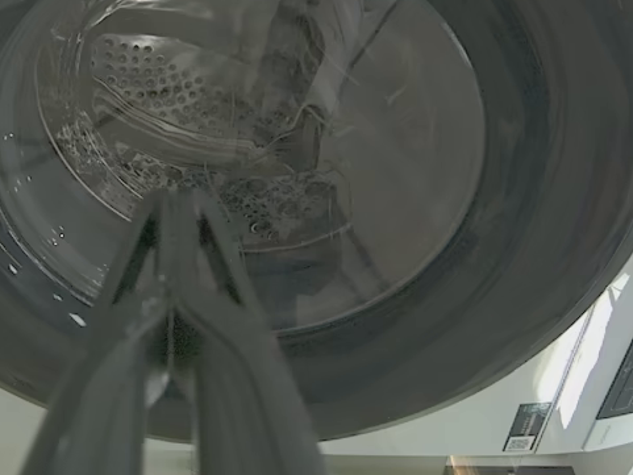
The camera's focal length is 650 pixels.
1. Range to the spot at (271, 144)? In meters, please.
0.416 m
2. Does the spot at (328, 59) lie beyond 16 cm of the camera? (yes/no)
yes
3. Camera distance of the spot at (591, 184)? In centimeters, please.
36.3 cm
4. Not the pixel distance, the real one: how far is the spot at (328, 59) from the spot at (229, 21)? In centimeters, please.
5.9 cm
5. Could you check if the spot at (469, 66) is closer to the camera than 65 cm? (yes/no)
yes
